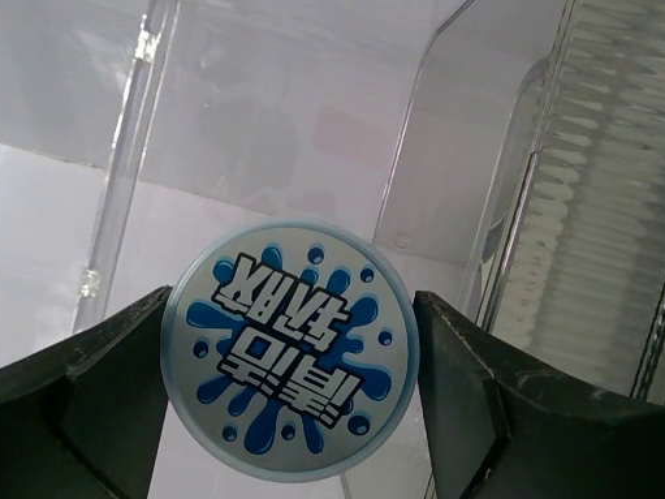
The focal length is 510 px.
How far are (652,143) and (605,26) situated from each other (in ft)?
0.11

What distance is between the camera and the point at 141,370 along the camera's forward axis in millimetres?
118

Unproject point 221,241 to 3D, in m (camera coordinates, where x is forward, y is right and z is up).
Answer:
(0.125, -0.027, 0.002)

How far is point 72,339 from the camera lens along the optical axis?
0.344ft

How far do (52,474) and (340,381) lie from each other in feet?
0.21

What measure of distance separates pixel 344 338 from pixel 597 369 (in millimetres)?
72

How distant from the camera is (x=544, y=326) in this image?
0.459 ft

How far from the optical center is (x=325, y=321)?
0.12m

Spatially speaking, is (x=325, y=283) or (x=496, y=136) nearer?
(x=325, y=283)

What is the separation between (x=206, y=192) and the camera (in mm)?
351

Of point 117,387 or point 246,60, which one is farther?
point 246,60

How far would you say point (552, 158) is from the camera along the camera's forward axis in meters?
0.14

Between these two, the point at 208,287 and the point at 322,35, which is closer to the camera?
the point at 208,287

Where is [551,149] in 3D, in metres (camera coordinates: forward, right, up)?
(0.137, 0.058, 0.027)

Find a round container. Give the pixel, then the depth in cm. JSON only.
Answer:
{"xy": [288, 348], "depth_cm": 12.2}

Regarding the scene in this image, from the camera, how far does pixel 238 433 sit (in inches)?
4.80

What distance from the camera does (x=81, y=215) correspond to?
494mm
